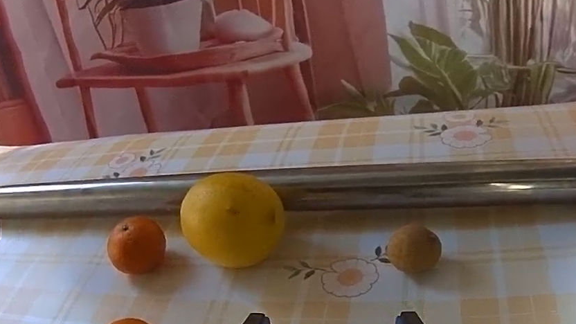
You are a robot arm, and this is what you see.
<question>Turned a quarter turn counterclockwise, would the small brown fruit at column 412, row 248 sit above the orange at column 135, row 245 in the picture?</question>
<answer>yes</answer>
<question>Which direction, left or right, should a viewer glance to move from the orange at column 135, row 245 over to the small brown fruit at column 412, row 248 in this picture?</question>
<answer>right</answer>
